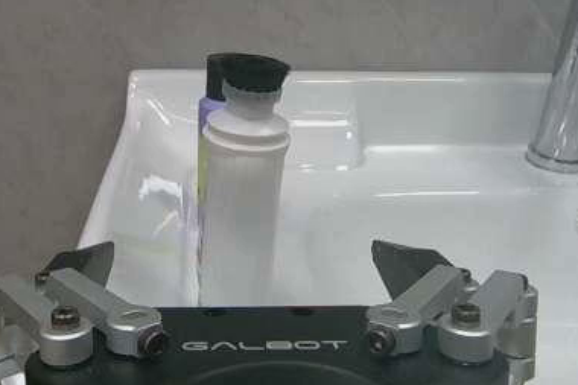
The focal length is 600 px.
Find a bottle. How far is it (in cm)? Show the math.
Pixel: (247, 136)
Opposite edges: (206, 179), (281, 182)
Apparent span = √((281 - 206)² + (182 - 179)²) = 75 px
Actual span ≈ 3.4 cm
Depth = focal length × actual span / apparent span = 600 × 3.4 / 75 = 27.2 cm
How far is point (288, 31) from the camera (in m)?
0.57
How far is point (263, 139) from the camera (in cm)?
26.0
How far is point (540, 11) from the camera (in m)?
0.57
